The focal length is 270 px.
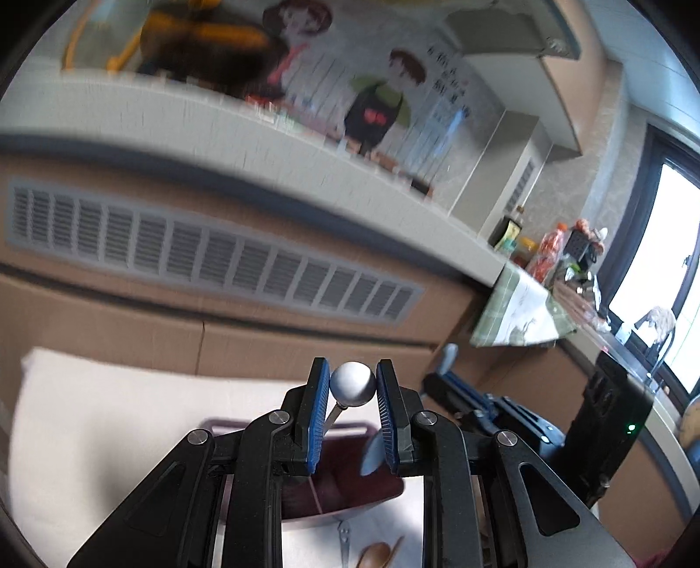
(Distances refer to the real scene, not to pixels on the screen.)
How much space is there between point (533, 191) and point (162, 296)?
4.315ft

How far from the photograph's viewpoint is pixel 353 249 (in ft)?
1.032

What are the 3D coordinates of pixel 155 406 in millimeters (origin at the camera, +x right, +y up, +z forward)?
(-238, -135, 244)

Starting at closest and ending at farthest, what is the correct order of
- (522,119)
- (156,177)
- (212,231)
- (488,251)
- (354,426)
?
1. (156,177)
2. (212,231)
3. (354,426)
4. (488,251)
5. (522,119)

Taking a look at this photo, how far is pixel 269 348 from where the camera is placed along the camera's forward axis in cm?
34.9

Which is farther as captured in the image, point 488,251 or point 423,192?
point 423,192

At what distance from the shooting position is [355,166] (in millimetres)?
230

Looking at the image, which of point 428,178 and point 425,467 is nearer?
point 425,467

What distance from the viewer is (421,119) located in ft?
2.587

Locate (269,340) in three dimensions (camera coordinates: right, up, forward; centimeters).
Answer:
(-10.8, -6.0, 34.2)

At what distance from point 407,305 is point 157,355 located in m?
0.370

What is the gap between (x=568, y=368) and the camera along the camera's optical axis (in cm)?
58.2

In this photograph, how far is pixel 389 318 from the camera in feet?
1.360

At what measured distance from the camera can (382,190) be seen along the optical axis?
0.256 m

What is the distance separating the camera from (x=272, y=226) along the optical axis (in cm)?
25.7

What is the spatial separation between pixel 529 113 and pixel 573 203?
432 millimetres

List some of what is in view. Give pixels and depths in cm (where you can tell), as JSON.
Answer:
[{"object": "wooden spoon", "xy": [376, 555]}, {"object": "purple caddy", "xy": [350, 476], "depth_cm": 27.1}, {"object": "metal ball-ended utensil", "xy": [352, 384], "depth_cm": 10.6}, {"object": "white table", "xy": [109, 419]}]

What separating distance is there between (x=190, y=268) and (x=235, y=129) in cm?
14.5
